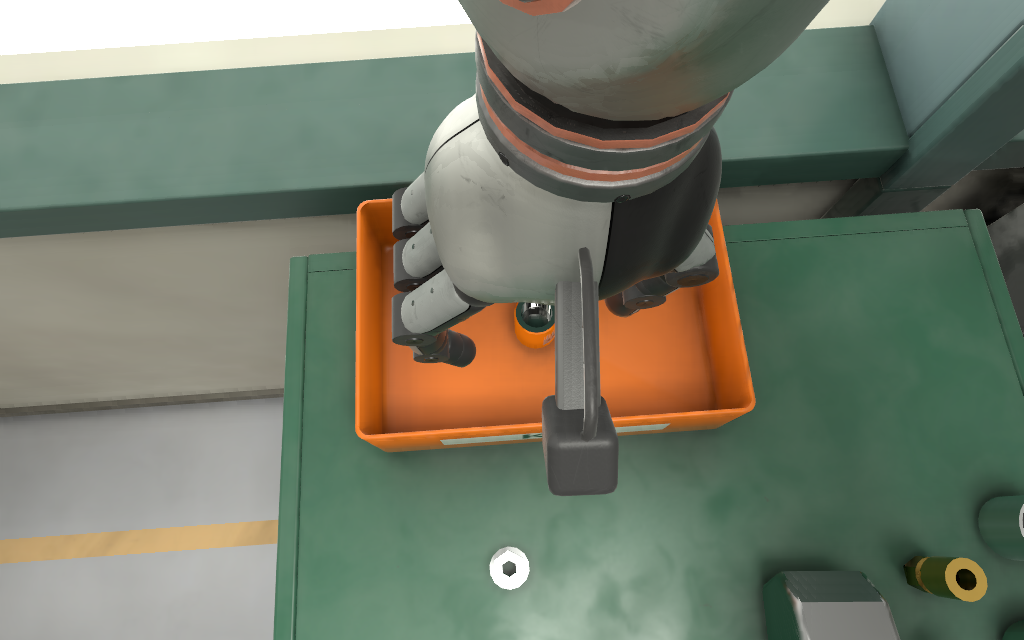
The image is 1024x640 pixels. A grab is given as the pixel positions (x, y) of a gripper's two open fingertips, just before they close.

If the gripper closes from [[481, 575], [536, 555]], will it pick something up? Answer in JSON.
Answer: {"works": true}

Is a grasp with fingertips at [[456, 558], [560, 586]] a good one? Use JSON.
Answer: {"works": true}

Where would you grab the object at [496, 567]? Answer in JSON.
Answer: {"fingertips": [[476, 557], [540, 580]]}

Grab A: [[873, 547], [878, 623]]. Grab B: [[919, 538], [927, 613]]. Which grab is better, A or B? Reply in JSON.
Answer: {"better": "B", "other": "misses"}

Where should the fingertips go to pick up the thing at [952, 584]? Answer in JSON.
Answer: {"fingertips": [[930, 538], [936, 615]]}

